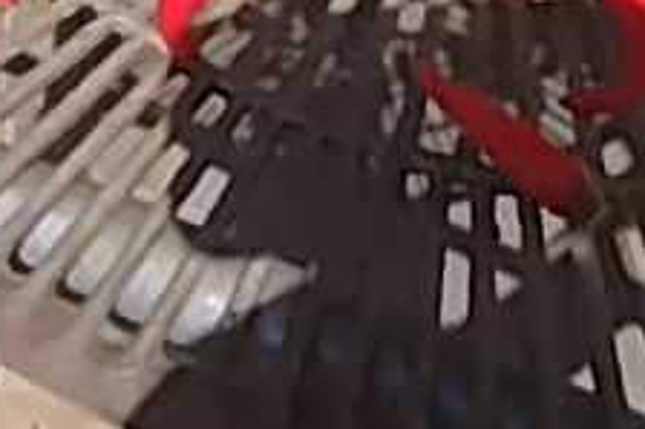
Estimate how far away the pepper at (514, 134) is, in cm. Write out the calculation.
Edges: (414, 65), (596, 209)
Physical size: about 4.7 cm
Size in pixels = sqrt((596 - 414)^2 + (209 - 65)^2) = 232 px
Focal length: about 1620 px
Distance from the camera = focal length * physical size / size in pixels = 1620 * 4.7 / 232 = 32.8 cm
